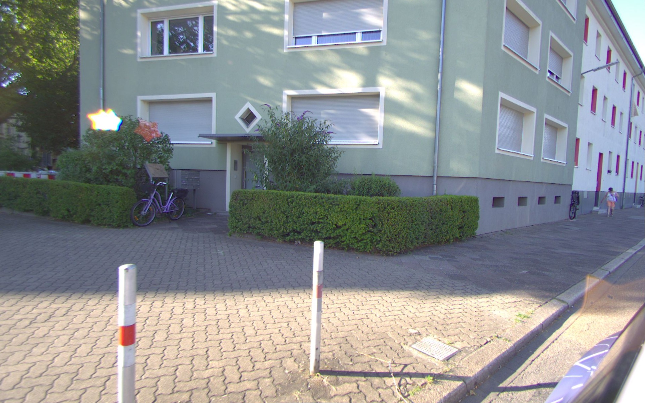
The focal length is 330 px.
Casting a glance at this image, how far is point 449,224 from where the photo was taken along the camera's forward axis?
783cm

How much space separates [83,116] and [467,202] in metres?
13.6

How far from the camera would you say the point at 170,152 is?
11672 millimetres

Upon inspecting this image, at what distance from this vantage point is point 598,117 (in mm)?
18537

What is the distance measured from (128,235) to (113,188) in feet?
5.10

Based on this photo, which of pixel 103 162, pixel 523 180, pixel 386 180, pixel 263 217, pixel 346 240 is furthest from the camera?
pixel 523 180

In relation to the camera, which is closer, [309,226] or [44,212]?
[309,226]

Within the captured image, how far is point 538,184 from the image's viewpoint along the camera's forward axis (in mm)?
12230

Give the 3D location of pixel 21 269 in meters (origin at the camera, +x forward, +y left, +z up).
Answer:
(4.58, 4.07, -0.94)

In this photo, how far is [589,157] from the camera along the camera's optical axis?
17861mm

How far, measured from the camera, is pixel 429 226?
23.6 feet

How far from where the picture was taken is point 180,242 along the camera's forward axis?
21.6 ft

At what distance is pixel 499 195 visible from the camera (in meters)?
10.7

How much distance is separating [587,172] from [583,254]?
45.0ft

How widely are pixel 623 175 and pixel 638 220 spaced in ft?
39.8

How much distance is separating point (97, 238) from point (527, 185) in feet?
41.5

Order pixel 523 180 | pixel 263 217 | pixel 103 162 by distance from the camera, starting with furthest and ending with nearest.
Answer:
pixel 523 180, pixel 103 162, pixel 263 217

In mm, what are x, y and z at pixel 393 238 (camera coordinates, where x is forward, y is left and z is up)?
(6461, -1456, -762)

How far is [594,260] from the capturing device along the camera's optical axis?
22.2ft

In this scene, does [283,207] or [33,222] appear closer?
[283,207]

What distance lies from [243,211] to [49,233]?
4.00 m

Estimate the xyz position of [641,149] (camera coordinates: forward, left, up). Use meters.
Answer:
(29.22, -28.31, 4.05)

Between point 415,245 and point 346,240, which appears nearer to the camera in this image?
point 346,240
